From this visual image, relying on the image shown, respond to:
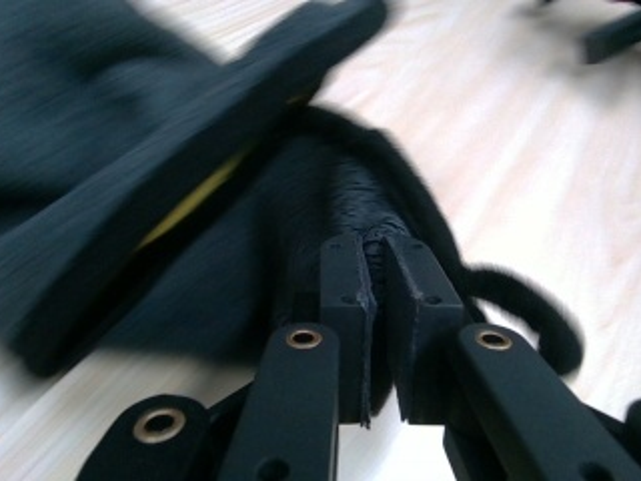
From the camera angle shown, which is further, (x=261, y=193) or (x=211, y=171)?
(x=261, y=193)

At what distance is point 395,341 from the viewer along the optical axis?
0.087m

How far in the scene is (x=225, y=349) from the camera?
12.9cm

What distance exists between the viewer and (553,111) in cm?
27.9

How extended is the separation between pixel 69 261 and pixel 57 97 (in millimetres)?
102

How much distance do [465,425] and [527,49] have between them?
1.104 feet

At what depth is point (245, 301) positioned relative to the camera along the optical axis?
13.5 centimetres

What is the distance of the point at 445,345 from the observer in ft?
0.243

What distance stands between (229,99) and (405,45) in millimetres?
208

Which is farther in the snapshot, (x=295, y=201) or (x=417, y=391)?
(x=295, y=201)

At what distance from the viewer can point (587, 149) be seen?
261mm

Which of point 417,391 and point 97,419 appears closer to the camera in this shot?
point 417,391

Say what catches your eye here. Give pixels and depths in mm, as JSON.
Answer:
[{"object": "black fabric", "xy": [363, 215], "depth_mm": 128}]

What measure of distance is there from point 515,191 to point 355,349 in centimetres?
18.2

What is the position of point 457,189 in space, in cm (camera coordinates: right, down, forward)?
(7.0, -2.6, 21.9)

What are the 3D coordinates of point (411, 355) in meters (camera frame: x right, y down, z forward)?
(0.016, 0.020, 0.076)

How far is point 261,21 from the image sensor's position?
0.274 m

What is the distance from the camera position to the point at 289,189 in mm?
152
